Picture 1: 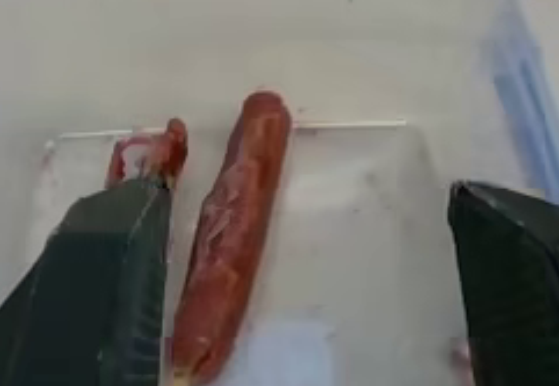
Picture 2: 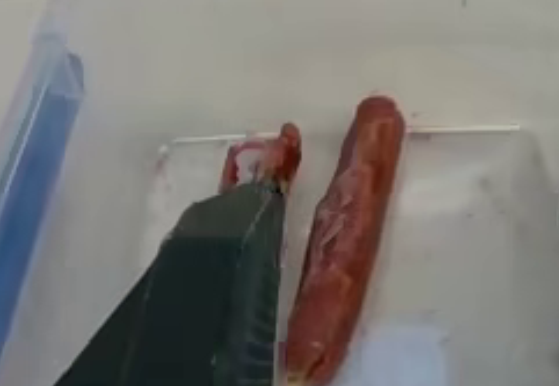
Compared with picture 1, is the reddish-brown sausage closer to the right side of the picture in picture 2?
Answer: Yes.
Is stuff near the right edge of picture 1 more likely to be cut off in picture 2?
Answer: Yes.
